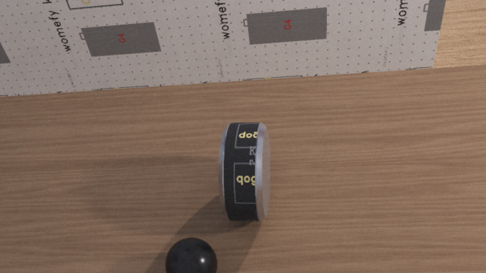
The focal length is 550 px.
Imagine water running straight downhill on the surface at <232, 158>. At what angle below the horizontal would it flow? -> 24 degrees.
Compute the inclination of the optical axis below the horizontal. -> 46 degrees.
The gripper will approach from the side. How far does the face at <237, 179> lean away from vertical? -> 41 degrees.
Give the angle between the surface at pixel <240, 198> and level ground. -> 71 degrees.
